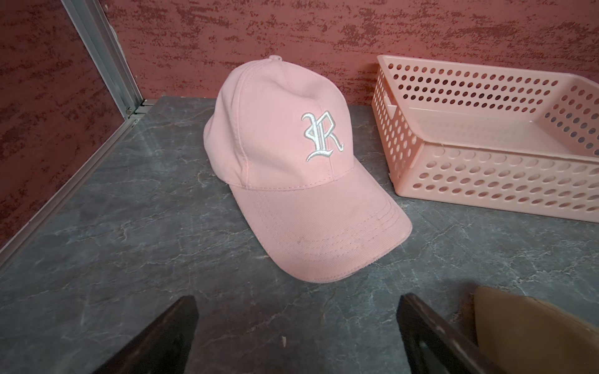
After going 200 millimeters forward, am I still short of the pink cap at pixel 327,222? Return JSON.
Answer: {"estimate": false}
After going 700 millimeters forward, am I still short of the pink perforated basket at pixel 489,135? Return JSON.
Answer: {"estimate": false}
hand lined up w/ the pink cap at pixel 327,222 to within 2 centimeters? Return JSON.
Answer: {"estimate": false}
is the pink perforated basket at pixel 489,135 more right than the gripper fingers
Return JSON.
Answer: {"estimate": true}
